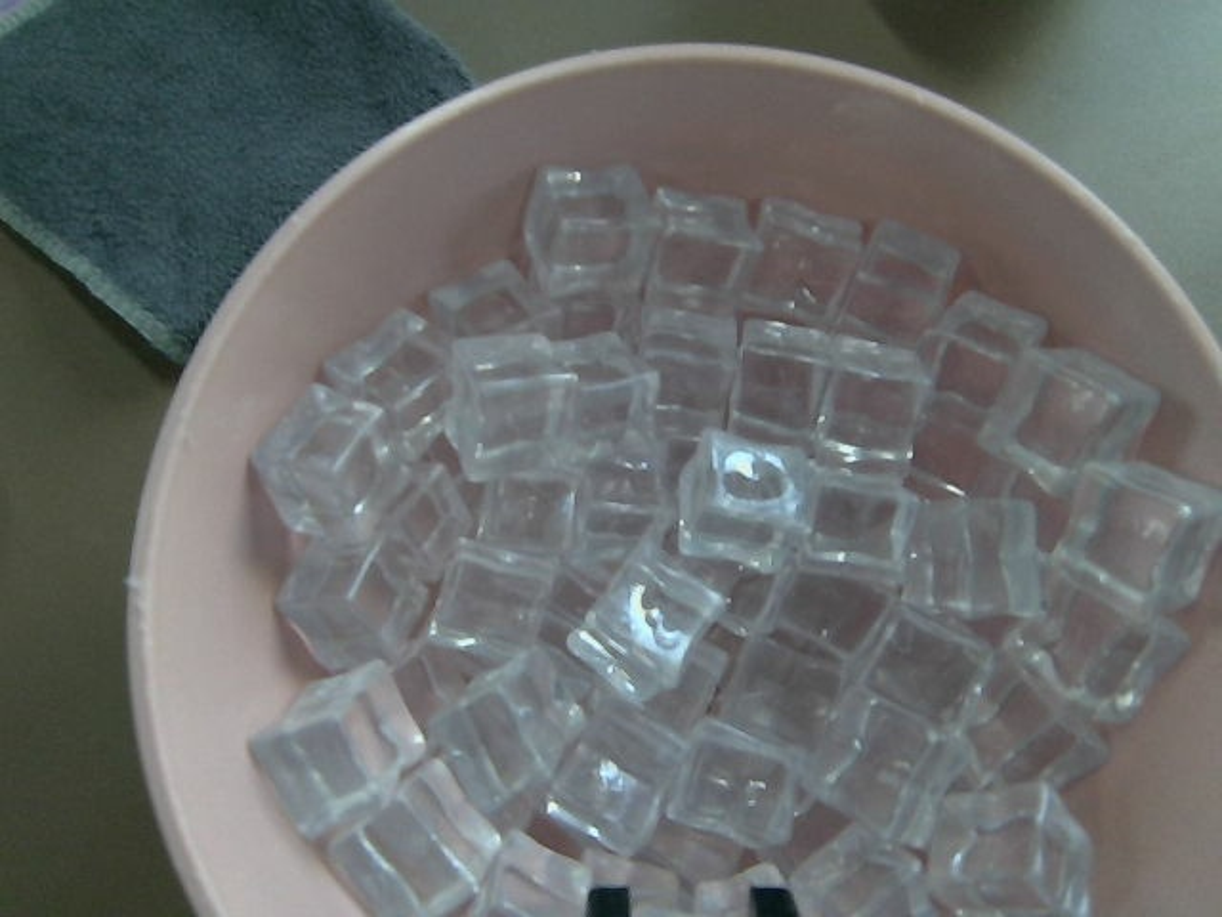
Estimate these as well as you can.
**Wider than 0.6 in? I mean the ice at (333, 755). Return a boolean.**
True

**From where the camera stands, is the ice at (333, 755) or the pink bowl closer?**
The ice, by the look of it.

